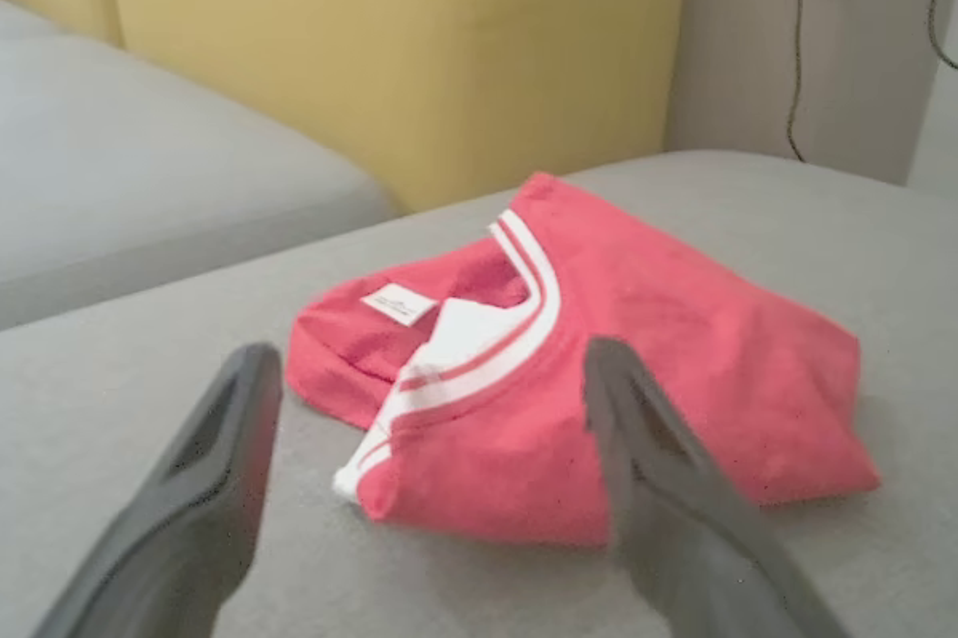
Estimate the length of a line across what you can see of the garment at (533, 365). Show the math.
Physical size ≈ 21.7 cm
Opposite edges: (319, 409), (811, 310)
Apparent size = √((811 - 319)² + (409 - 310)²) = 502 px
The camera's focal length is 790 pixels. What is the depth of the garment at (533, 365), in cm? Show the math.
Depth = focal length · physical size / apparent size = 790 · 21.7 / 502 = 34.1 cm
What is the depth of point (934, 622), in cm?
26.5
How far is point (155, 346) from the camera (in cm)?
40.9
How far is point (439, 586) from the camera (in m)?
0.266
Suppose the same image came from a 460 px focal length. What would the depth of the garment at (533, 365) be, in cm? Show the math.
Depth = focal length · physical size / apparent size = 460 · 21.7 / 502 = 19.9 cm
